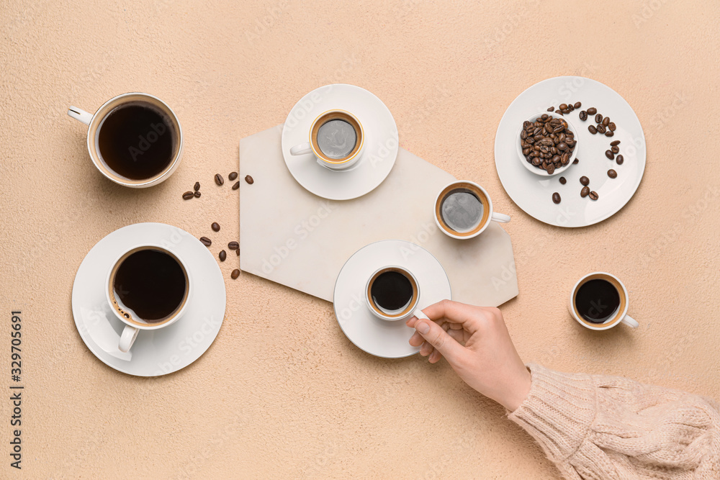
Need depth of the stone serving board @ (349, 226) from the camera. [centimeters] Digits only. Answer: 59.9
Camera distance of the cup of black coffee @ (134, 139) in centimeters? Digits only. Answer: 57.1
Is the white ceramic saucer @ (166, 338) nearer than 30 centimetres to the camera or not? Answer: No
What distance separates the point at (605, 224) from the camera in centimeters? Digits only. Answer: 62.2
